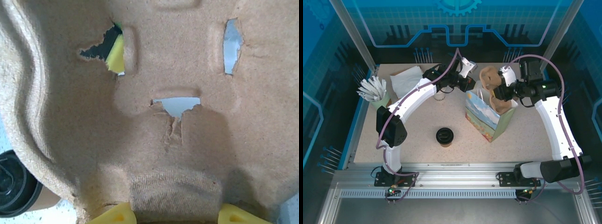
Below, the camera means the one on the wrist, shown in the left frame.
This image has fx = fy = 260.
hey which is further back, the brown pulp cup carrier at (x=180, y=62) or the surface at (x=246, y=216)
The brown pulp cup carrier at (x=180, y=62)
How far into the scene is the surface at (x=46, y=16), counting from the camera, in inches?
2.9 inches
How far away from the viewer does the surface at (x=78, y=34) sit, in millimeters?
84 millimeters
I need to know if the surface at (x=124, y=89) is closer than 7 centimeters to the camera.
No
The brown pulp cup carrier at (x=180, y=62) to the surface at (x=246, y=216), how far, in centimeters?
6.0 centimeters
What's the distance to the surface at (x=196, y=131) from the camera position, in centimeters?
9.3 centimeters
